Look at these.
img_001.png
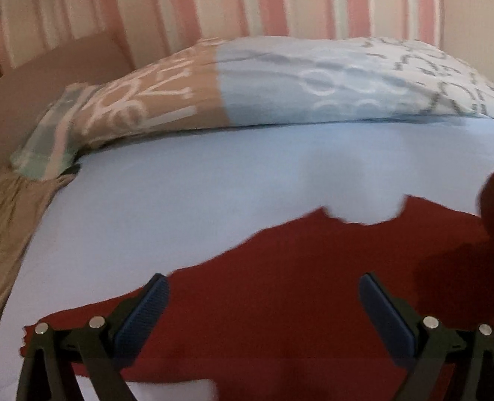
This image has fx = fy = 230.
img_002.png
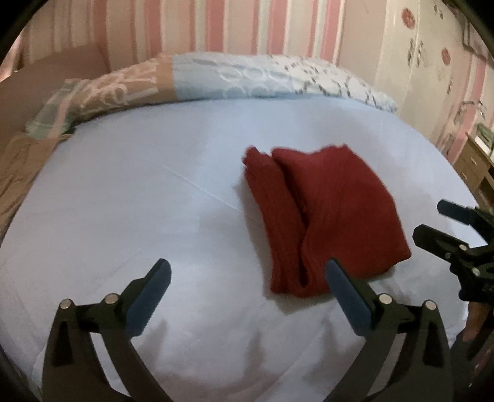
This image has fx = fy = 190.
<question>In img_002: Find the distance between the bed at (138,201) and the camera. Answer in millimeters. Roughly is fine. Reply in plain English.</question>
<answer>307mm from the camera.</answer>
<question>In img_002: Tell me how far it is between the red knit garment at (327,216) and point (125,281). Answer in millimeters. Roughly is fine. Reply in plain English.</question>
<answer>It comes to 286mm.</answer>
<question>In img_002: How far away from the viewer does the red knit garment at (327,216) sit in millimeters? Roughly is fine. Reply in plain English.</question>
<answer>Roughly 229mm from the viewpoint.</answer>
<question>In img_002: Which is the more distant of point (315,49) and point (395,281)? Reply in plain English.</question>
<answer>Point (315,49) sits farther back.</answer>
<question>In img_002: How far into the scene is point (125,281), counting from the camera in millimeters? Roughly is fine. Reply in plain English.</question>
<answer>About 208mm.</answer>
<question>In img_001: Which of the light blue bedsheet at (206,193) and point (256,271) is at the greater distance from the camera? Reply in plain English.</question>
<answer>The more distant is the light blue bedsheet at (206,193).</answer>
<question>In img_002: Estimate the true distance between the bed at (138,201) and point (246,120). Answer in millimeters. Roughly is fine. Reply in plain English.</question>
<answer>About 396mm.</answer>
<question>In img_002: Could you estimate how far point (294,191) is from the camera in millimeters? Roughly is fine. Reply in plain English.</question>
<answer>About 260mm from the camera.</answer>
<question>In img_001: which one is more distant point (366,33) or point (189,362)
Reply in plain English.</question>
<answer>Point (366,33) is further.</answer>
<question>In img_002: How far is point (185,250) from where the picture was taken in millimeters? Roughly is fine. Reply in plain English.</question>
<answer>Somewhere near 251mm.</answer>
